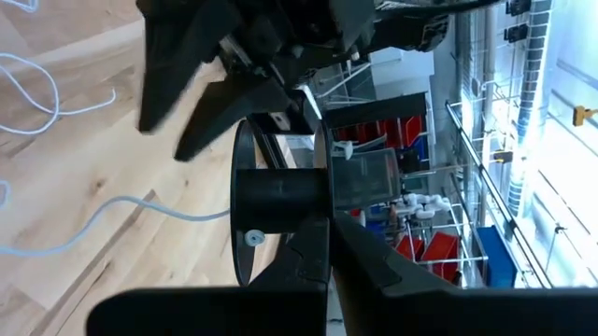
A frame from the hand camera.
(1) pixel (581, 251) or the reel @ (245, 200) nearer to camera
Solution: The reel @ (245, 200).
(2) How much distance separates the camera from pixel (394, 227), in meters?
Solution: About 3.401 m.
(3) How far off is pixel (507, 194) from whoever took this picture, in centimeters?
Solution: About 429.3 cm.
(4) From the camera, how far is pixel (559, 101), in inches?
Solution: About 144.0 in.
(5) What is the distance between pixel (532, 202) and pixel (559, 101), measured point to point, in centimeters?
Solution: About 132.5 cm.
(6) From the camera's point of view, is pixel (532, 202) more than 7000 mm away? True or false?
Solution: False.
